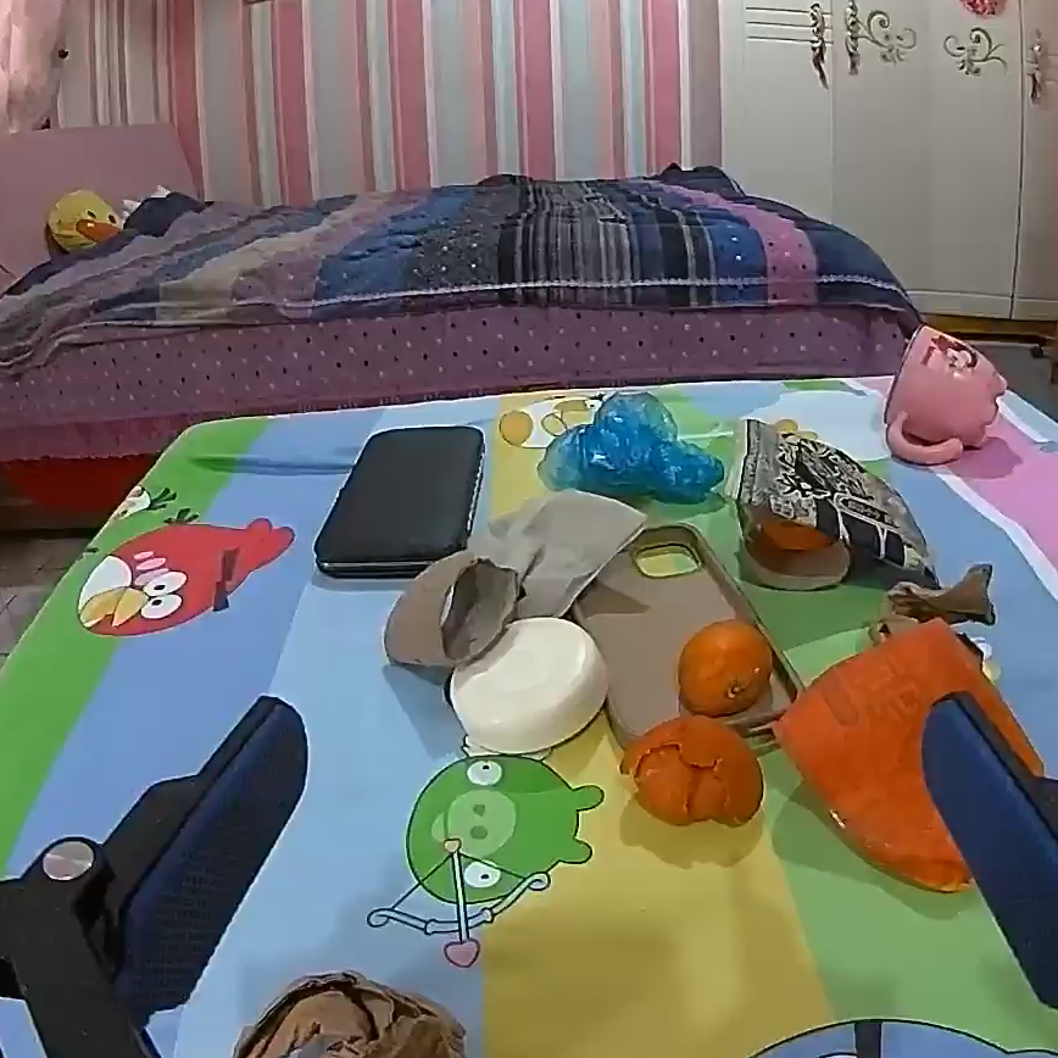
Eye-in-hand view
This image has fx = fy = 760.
> How wide does the hand have to open to take the white round soap?
[A] 111 millimetres [B] 212 millimetres [C] 58 millimetres [D] 404 millimetres
[C] 58 millimetres
> what is distance between the grey cloth located at (x=564, y=534) and the brown paper located at (x=396, y=1051)
[A] 65 millimetres [B] 254 millimetres [C] 128 millimetres
[B] 254 millimetres
> Please give distance of the black wallet located at (x=402, y=512) from the white round soap located at (x=532, y=694).
[A] 173 millimetres [B] 37 millimetres [C] 80 millimetres
[A] 173 millimetres
